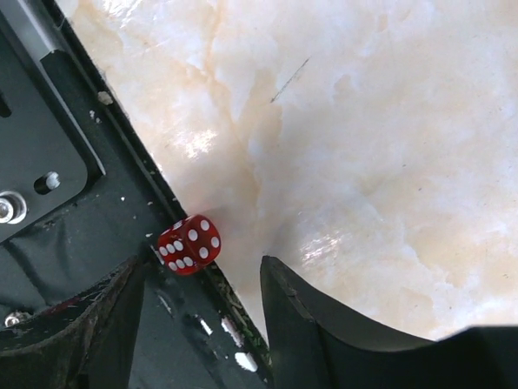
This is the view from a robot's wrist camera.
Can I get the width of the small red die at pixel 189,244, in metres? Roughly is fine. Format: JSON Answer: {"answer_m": 0.02}
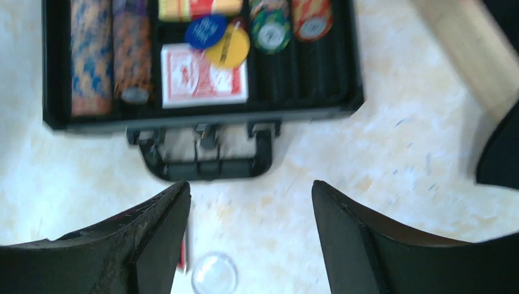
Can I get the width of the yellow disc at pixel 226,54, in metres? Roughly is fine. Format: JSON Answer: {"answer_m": 0.05}
